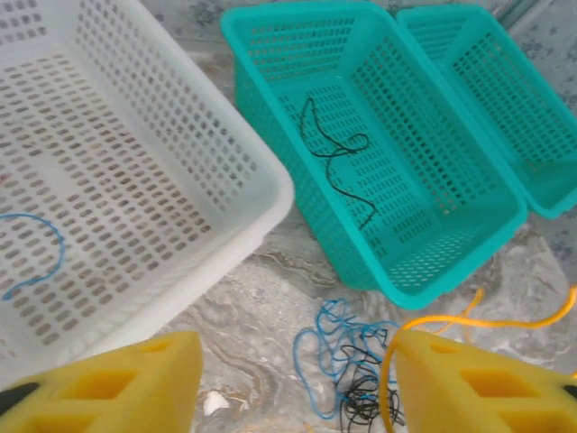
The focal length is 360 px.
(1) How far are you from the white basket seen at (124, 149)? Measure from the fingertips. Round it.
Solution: 34 cm.
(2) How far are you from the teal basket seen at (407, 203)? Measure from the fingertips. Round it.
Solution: 43 cm.
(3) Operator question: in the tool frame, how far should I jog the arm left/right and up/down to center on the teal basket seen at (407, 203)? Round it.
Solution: Right 15 cm; down 12 cm.
